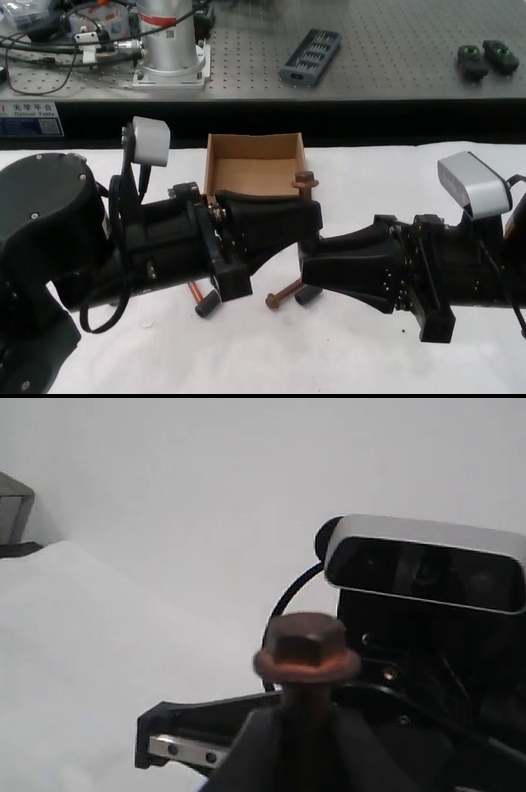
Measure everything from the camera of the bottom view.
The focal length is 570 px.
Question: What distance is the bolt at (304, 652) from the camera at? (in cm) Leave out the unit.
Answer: 9.5

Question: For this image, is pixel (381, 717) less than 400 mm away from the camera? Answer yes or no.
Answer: Yes.

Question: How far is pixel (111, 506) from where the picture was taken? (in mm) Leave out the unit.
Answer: 809

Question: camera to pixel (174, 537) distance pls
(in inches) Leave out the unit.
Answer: 31.2

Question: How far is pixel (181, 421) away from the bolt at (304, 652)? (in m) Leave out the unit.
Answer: 0.706

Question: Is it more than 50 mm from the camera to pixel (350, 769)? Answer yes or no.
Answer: Yes.

